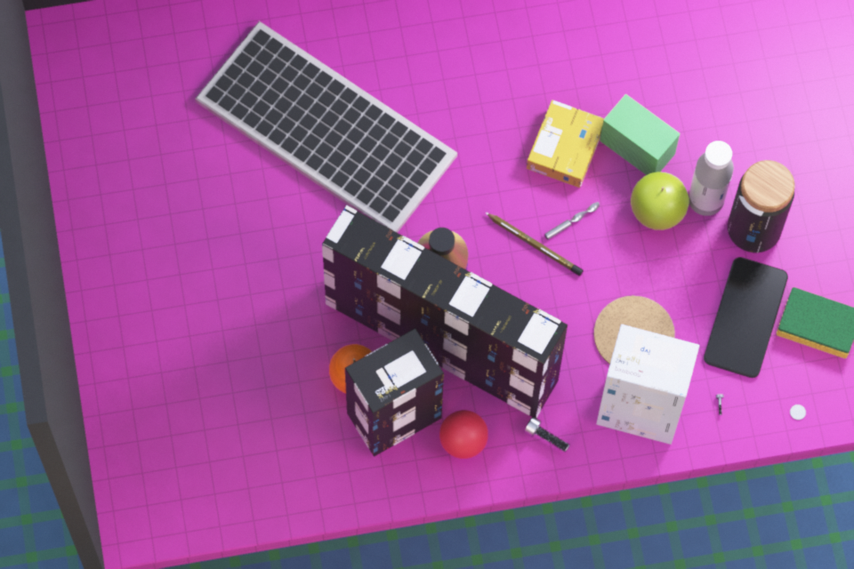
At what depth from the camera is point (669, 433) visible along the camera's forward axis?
3291 mm

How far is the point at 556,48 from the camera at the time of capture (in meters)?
3.505

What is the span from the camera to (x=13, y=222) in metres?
2.778

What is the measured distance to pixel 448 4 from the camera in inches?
138.77

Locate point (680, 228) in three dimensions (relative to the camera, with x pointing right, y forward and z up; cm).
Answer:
(30.7, 342.3, 6.8)

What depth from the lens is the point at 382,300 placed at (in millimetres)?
3257

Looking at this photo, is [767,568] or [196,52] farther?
[767,568]

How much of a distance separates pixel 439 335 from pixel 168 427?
0.343 meters

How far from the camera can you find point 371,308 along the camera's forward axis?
3306 mm

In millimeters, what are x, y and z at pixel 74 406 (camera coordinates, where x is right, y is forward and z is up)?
(-396, 3184, -137)

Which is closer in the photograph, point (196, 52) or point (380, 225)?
point (380, 225)

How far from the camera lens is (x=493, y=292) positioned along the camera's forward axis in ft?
10.427

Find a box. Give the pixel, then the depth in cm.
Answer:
(394, 392), 316.9 cm

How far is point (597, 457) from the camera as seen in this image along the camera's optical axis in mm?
3320

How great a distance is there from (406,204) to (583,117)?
241mm

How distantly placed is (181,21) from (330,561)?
41.43 inches

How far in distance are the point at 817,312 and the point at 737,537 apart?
0.967 metres

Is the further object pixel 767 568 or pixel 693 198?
pixel 767 568
